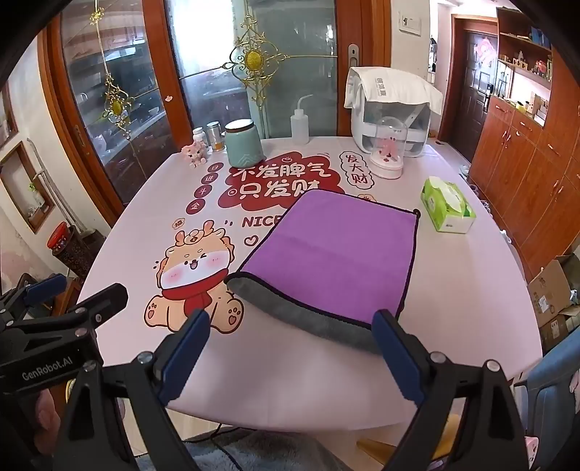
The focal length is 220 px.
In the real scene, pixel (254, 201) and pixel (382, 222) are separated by 31.1 centimeters, point to point.
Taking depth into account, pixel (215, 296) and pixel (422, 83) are 81.0 centimeters apart.
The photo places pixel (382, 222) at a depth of 45.8 centimeters.
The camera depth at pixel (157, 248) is 46.8 centimeters.
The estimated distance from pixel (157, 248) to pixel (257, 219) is 25.7 centimeters.
